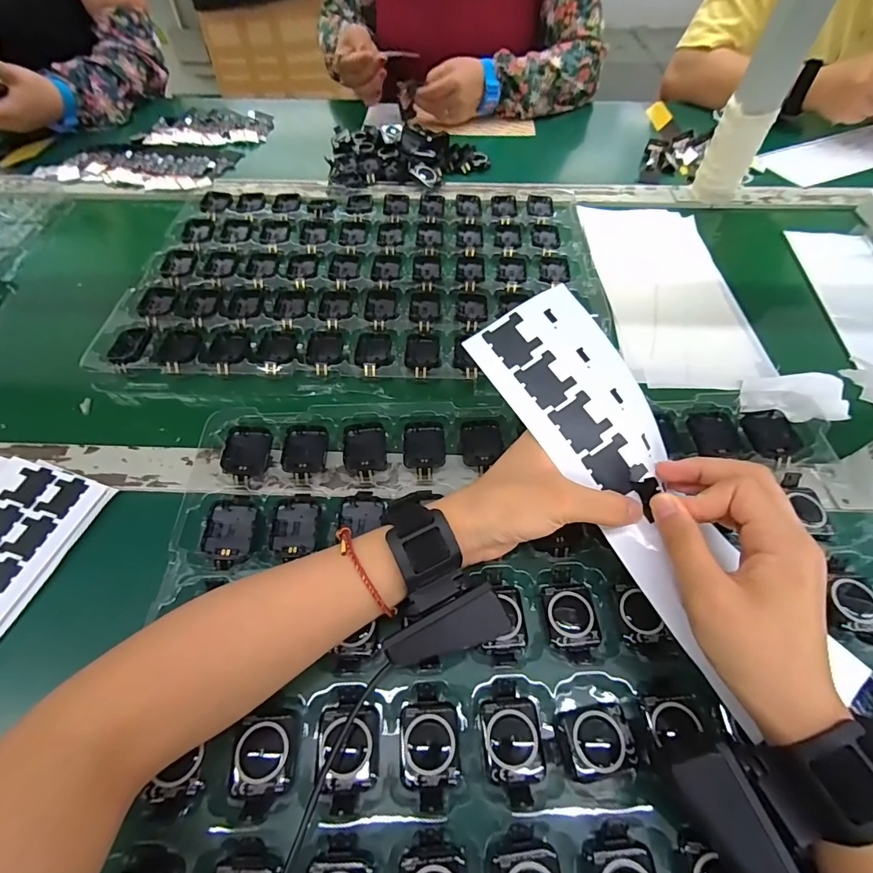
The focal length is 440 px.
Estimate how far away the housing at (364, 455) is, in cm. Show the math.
Edges: (364, 425), (364, 480)
True size ≈ 4.4 cm
Size in pixels = 480 - 425 = 55 px
Depth = focal length × true size / size in pixels = 440 × 4.4 / 55 = 35.2 cm
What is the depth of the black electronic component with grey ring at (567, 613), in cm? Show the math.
Edges: (559, 565), (580, 661)
True size ≈ 6.4 cm
Size in pixels = √((580 - 559)² + (661 - 565)²) = 98 px
Depth = focal length × true size / size in pixels = 440 × 6.4 / 98 = 28.7 cm
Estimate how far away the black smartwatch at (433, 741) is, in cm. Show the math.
Edges: (430, 683), (430, 814)
True size ≈ 7.3 cm
Size in pixels = 814 - 683 = 131 px
Depth = focal length × true size / size in pixels = 440 × 7.3 / 131 = 24.5 cm
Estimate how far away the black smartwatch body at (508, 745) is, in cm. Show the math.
Edges: (502, 679), (522, 810)
True size ≈ 7.4 cm
Size in pixels = √((522 - 502)² + (810 - 679)²) = 133 px
Depth = focal length × true size / size in pixels = 440 × 7.4 / 133 = 24.5 cm
